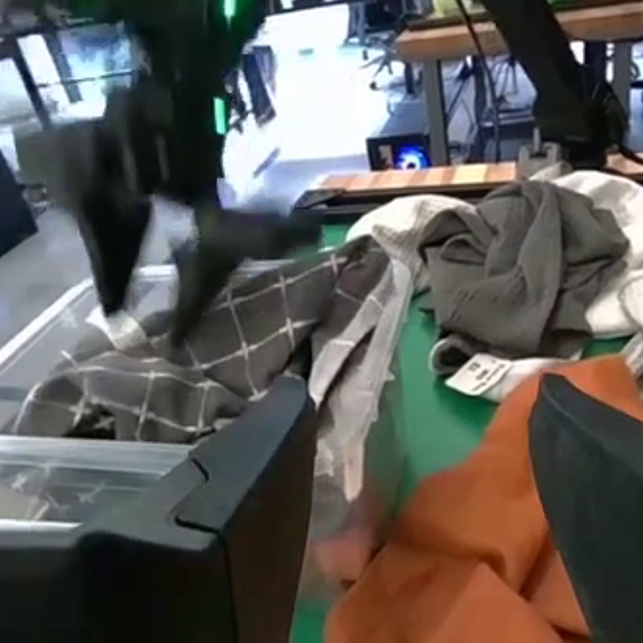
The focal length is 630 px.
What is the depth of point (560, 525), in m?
0.09
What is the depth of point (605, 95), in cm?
67.5
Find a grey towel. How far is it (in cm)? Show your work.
Position in the image: (525, 254)
Opposite edges: (430, 284), (620, 259)
Size in the image = sqrt((620 - 430)**2 + (284 - 259)**2) = 192 px
True size ~ 17.3 cm
Distance from the camera = focal length * true size / size in the image = 630 * 17.3 / 192 = 56.8 cm
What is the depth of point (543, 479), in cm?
9.8
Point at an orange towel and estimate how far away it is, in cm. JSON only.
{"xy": [461, 583], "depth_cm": 34.9}
